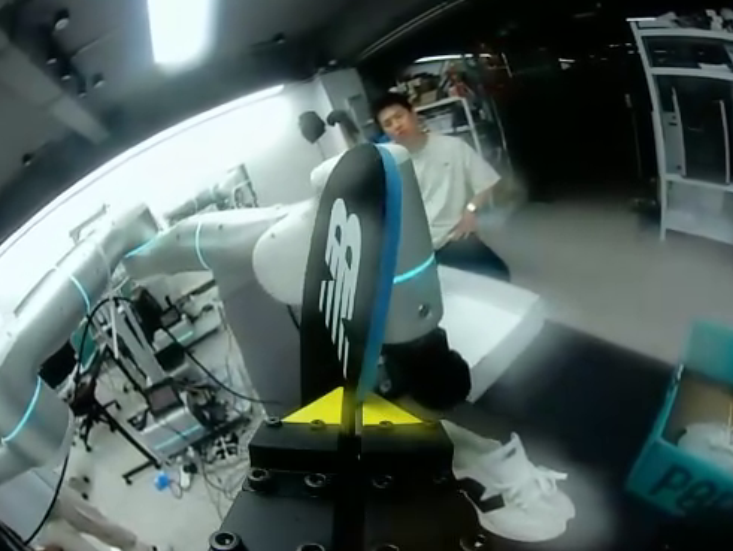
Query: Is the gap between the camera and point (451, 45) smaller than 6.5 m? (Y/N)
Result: Y
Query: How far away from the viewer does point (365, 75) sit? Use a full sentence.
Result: The camera is separated from point (365, 75) by 4.77 m.
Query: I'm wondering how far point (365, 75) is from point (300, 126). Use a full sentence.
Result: A string stretched from point (300, 126) to point (365, 75) would measure 1.62 m.
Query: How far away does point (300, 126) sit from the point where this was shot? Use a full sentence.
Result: From where the picture was taken, point (300, 126) is about 4.41 m away.
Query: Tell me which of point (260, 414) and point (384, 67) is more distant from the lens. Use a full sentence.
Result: In this photo, of point (260, 414) and point (384, 67), the more distant one is point (384, 67).
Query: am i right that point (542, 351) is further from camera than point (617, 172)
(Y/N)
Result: N
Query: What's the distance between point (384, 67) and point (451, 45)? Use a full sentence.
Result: The distance from point (384, 67) to point (451, 45) is 1.31 m.
